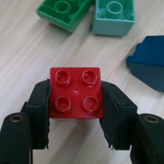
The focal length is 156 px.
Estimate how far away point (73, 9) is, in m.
0.14
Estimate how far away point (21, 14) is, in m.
0.16
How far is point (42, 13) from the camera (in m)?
0.13
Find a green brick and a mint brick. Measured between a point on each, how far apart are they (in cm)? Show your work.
Green brick: pixel (63, 12), depth ≈ 12.8 cm
Mint brick: pixel (114, 14), depth ≈ 12.9 cm
Difference across the image ≈ 4.2 cm
Depth difference = 12.9 - 12.8 = 0.1 cm
Straight-line distance = √(difference across the image² + depth difference²) = √(4.2² + 0.1²) = 4.2 cm
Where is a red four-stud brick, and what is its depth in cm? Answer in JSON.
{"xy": [75, 93], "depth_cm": 9.0}
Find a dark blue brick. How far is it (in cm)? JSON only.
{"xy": [162, 62], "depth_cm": 10.6}
